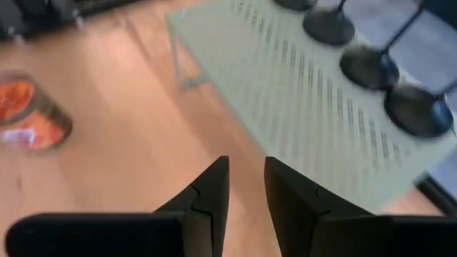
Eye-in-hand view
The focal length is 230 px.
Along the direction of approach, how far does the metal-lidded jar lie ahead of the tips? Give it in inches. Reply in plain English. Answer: Along the gripper's pointing direction, the metal-lidded jar lies ahead of the fingertips by 7.0 inches.
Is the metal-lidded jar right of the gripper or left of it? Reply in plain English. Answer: From the hand's current position, the metal-lidded jar is to the left.
